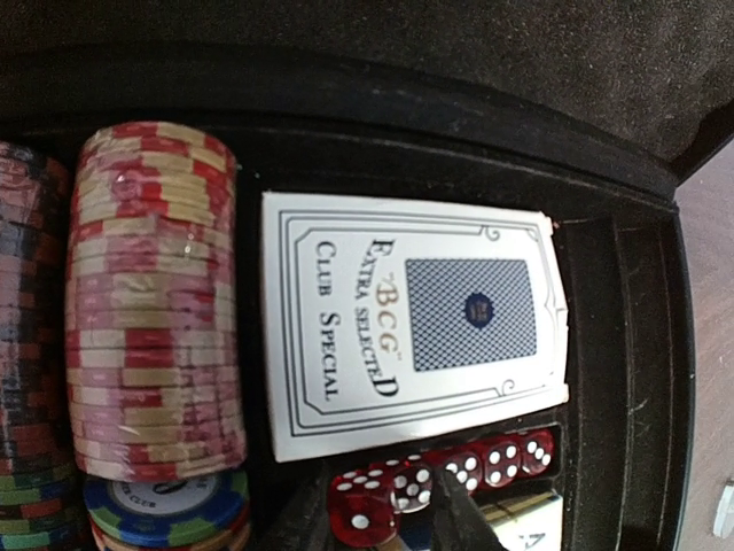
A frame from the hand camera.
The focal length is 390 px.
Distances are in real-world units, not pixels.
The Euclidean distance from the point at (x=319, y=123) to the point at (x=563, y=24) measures 8 cm.
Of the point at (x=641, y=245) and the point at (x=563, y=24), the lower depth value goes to the point at (x=563, y=24).
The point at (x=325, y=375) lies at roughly 9 cm from the camera.
